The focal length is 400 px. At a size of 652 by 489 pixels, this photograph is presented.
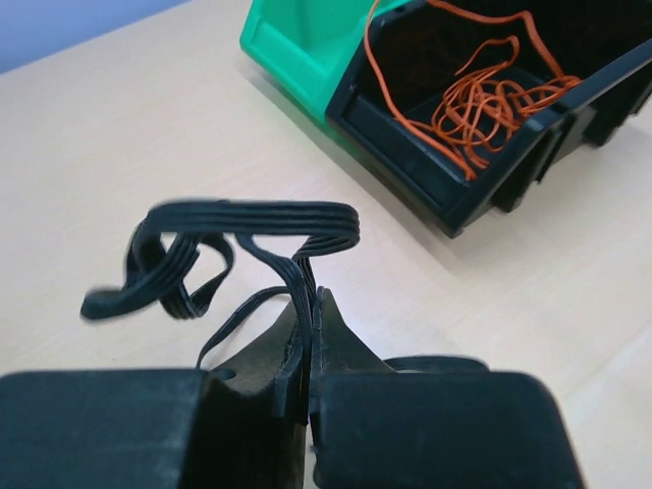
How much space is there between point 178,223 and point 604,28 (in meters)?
0.294

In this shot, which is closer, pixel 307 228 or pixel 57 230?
pixel 307 228

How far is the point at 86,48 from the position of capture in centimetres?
39.8

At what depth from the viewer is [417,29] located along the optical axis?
0.243 meters

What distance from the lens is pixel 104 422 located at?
0.103 ft

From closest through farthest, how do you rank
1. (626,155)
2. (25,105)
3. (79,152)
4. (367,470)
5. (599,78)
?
(367,470)
(599,78)
(626,155)
(79,152)
(25,105)

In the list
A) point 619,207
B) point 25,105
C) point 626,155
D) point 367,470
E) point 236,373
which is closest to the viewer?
point 367,470

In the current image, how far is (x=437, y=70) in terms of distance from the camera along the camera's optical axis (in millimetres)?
282

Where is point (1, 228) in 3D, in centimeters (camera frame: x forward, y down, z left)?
(27.3, -1.3, 22.5)

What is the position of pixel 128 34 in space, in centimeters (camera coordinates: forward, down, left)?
(40.6, -21.8, 20.3)

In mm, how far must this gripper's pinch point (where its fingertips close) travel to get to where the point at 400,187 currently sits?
108

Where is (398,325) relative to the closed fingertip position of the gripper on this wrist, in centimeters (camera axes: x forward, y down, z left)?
(6.3, 2.2, -4.2)

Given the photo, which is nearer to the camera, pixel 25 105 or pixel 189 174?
pixel 189 174

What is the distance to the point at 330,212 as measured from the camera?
8.4 centimetres

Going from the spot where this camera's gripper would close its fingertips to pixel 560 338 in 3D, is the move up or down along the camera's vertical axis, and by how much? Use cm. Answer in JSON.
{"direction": "down", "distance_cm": 2.7}

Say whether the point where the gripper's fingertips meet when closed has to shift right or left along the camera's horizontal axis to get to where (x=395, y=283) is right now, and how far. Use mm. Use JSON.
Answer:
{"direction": "right", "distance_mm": 43}

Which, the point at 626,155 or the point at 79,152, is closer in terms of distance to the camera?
the point at 626,155

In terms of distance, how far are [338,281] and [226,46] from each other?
0.905ft

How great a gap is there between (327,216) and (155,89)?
0.332 metres

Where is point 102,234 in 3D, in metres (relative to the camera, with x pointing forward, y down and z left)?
(0.263, -0.008, 0.148)

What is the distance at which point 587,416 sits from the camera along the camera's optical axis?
0.180m

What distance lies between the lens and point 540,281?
0.717 feet

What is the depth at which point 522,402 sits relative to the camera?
32 millimetres

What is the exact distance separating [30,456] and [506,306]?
0.218 m

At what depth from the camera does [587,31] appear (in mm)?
257

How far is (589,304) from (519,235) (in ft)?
0.169

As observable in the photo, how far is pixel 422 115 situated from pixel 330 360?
0.821 feet
